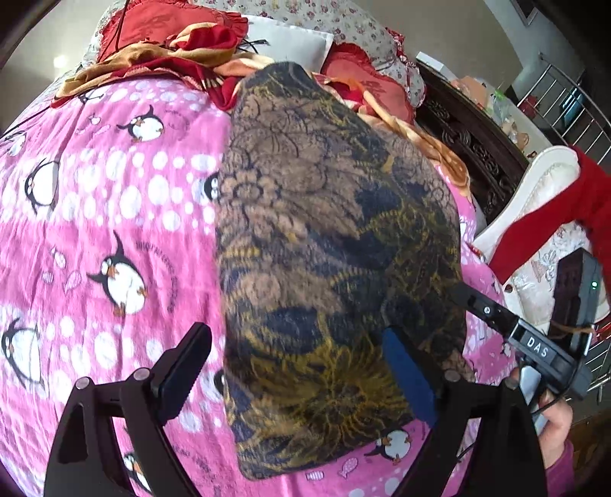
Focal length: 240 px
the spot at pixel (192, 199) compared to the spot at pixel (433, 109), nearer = spot at pixel (192, 199)
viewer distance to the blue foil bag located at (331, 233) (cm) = not in the image
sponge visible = no
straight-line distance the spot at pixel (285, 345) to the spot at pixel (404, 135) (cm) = 34.7
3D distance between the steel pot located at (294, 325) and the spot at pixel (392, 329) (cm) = steel pot not visible
